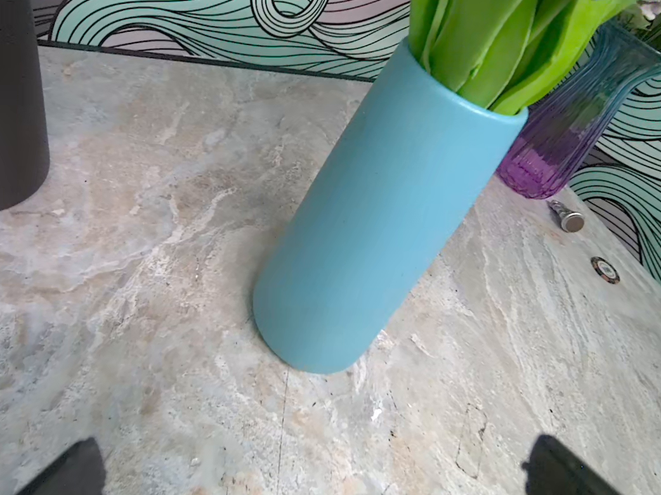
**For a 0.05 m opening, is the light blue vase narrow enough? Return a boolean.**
false

